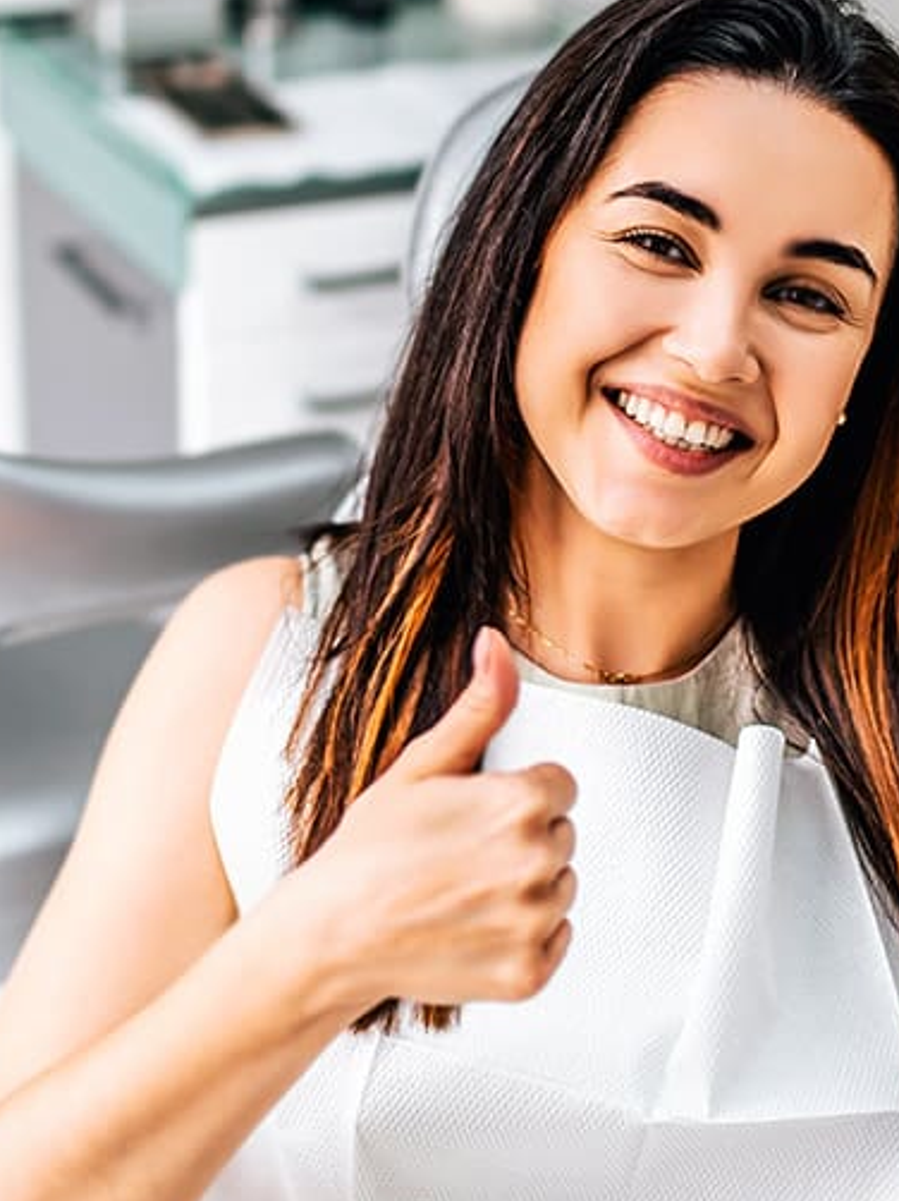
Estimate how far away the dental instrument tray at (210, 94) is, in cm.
232.4
